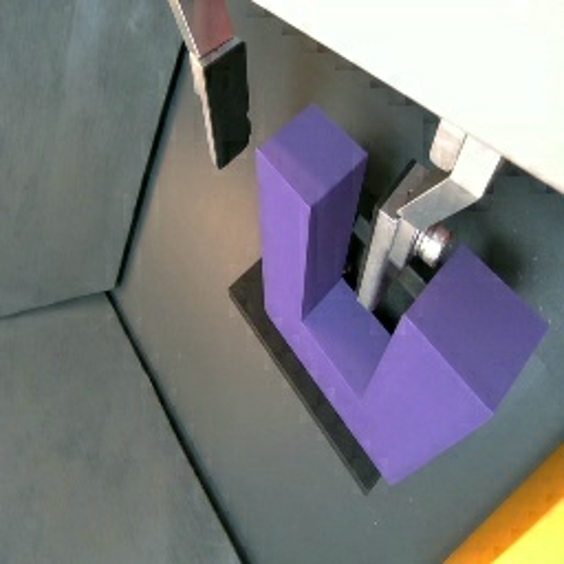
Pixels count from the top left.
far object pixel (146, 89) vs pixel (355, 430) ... Pixel (146, 89)
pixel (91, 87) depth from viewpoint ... 285 mm
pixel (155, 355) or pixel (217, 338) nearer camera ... Pixel (217, 338)
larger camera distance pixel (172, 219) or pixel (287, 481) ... Pixel (172, 219)
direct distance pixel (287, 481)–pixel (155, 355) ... 164 mm
